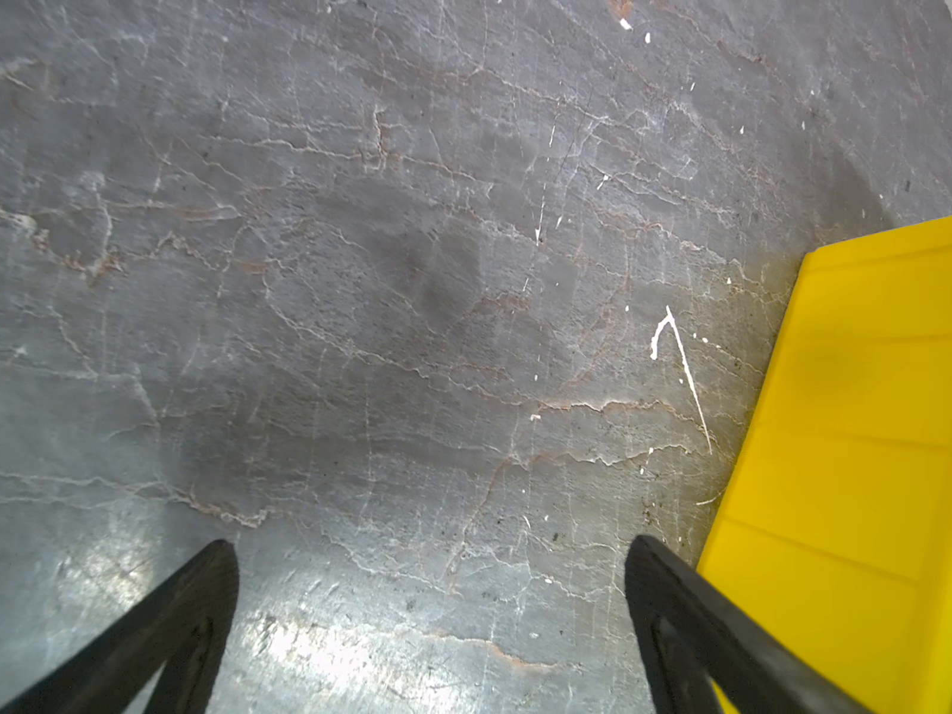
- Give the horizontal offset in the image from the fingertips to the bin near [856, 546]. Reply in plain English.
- The lateral move that lines the hand up with the bin near [856, 546] is 15.2 centimeters right.
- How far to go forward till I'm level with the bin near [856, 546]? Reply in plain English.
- Along where the gripper points, the separation between its tips and the bin near [856, 546] is 3.4 centimeters.
